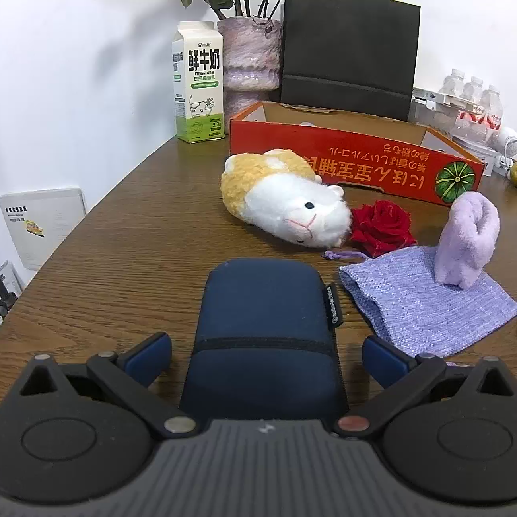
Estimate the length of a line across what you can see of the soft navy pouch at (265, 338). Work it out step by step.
Real span ≈ 6.8 cm
Edge pixels: (194, 338), (335, 339)
Span in the image = sqrt((335 - 194)^2 + (339 - 338)^2) = 141 px
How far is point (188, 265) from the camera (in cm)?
21.5
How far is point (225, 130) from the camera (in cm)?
53.4
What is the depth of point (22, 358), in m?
0.13
